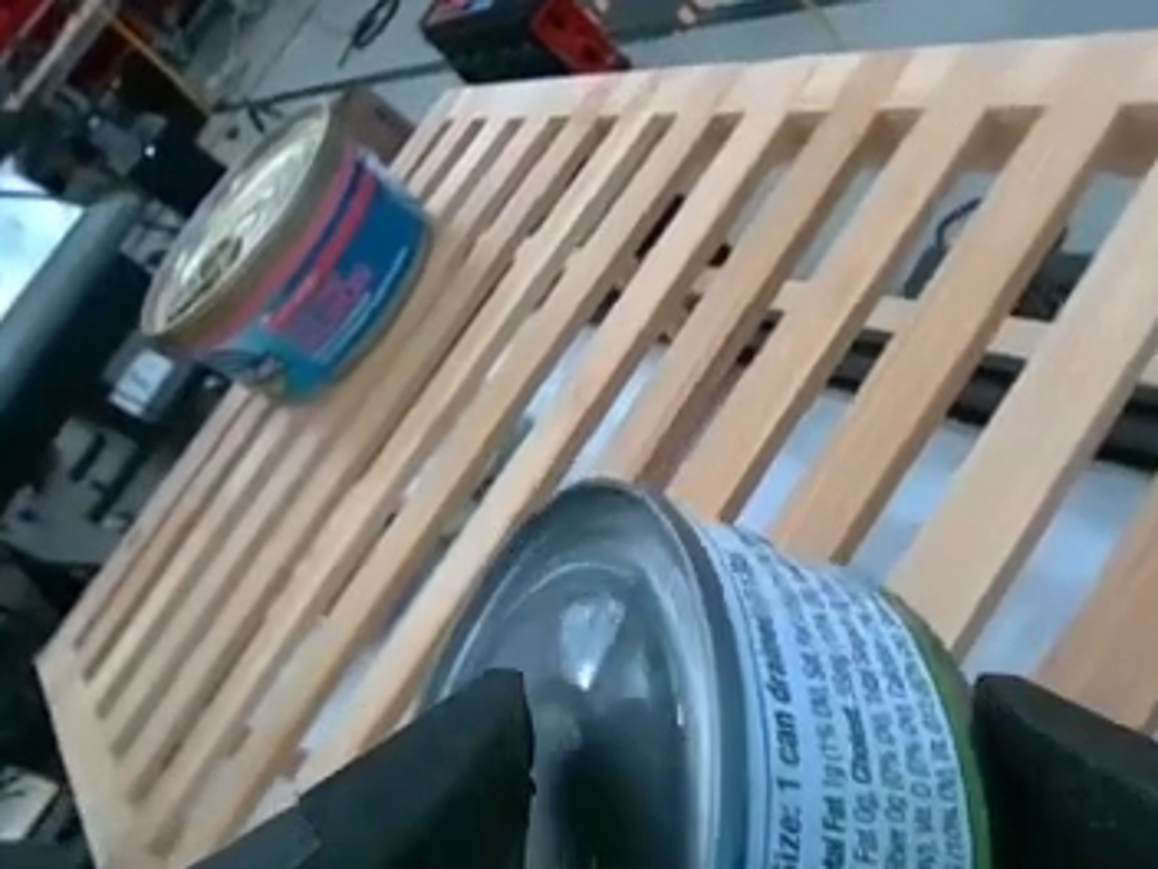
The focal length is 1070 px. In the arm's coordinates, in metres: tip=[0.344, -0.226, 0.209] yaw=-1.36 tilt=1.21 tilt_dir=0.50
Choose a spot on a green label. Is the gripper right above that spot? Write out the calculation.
Green label: at (824, 824)
Where the gripper would land: (759, 712)
Gap right in the picture ~ 0.011 m
Gap up in the picture ~ -0.021 m
Picture right, in the arm's axes = (cos(yaw), sin(yaw)) = (cos(-1.36), sin(-1.36)) = (0.209, -0.978)
Picture up, in the arm's axes = (-sin(yaw), cos(yaw)) = (0.978, 0.209)
Move = gap right * picture right + gap up * picture up = 0.011 * (0.209, -0.978) + (-0.021) * (0.978, 0.209) = (-0.018, -0.015) m
Goal = tip + move = (0.344, -0.226) + (-0.018, -0.015) = (0.326, -0.241) m
Distance to move = sqrt((-0.018)**2 + (-0.015)**2) = 0.023 m
Lined up (within 0.02 m)? 0.023 >= 0.02, so no
